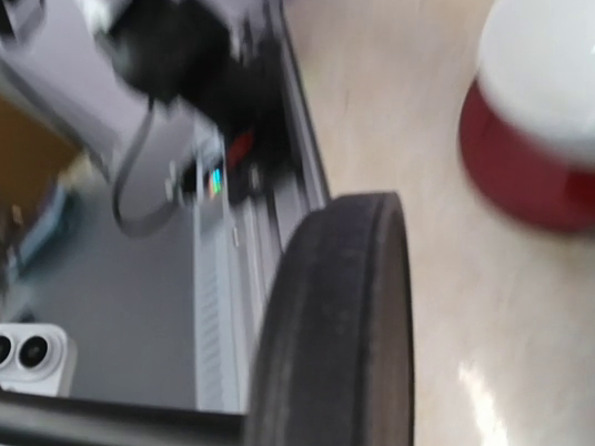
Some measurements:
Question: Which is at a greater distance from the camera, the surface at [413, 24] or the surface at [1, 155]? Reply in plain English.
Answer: Between the surface at [413, 24] and the surface at [1, 155], the more distant from the lens is the surface at [1, 155].

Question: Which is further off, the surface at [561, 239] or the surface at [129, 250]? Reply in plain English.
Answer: Out of the surface at [561, 239] and the surface at [129, 250], the one further from the camera is the surface at [129, 250].

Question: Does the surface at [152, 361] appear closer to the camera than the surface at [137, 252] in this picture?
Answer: yes

